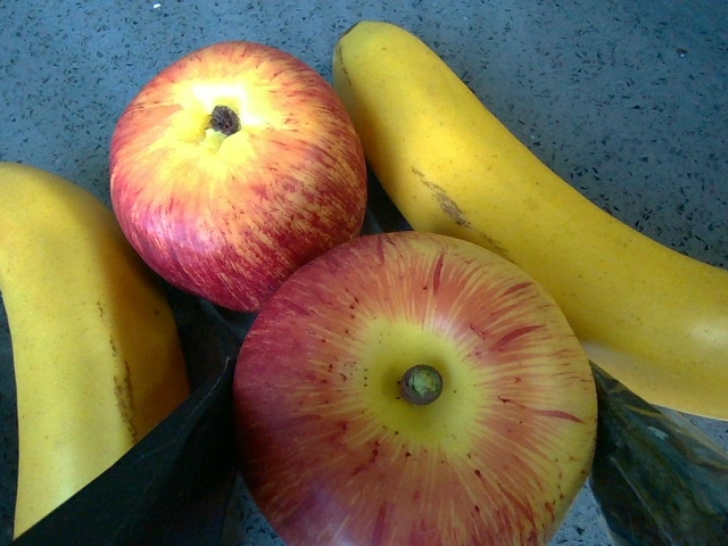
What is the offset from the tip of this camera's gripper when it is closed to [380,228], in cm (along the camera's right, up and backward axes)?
(-0.3, 4.0, -5.8)

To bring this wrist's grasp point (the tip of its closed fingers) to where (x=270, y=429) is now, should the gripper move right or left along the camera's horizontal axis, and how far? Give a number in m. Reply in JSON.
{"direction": "left", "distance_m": 0.024}

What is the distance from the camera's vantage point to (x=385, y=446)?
0.072m

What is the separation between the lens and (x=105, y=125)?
0.184 m

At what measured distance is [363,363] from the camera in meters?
0.077

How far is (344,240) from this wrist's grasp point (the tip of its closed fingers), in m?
0.041

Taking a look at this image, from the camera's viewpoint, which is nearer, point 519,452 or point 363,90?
point 519,452

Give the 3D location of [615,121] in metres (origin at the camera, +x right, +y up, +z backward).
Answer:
(0.096, 0.061, -0.171)

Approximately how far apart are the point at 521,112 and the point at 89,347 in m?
0.165

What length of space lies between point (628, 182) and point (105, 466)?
18.4cm

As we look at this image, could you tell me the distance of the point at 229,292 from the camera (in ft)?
0.381

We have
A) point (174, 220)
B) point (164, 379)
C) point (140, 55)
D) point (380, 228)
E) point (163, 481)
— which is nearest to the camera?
point (163, 481)

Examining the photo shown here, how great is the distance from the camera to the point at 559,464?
0.071m

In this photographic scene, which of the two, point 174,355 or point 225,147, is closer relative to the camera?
point 225,147

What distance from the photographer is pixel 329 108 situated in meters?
0.112

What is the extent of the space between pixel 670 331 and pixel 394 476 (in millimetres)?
81

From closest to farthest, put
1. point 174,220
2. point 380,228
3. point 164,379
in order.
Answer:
point 174,220, point 164,379, point 380,228

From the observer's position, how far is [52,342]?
4.44 inches

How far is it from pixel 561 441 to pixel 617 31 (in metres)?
0.187

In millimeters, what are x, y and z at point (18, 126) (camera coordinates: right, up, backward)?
(-143, 64, -186)

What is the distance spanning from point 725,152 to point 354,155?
143 millimetres

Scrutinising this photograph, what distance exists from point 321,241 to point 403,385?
0.162ft

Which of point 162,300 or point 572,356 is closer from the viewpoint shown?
point 572,356

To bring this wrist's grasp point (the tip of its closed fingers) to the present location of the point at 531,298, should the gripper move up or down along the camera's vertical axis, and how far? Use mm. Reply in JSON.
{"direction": "up", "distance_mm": 18}

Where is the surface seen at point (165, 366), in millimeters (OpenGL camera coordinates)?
(-55, -24, -125)

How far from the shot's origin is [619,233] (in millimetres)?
118

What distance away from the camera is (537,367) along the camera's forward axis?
7.4 centimetres
